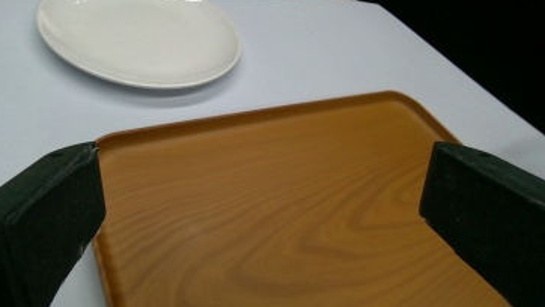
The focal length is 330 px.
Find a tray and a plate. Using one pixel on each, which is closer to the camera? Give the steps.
Tray: pixel (274, 220), depth ~ 23.9 cm
Plate: pixel (137, 32), depth ~ 34.5 cm
Comparison: 23.9 < 34.5
Closer to the camera: tray
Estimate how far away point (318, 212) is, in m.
0.255
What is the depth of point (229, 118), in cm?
28.7
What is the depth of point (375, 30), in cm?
54.1
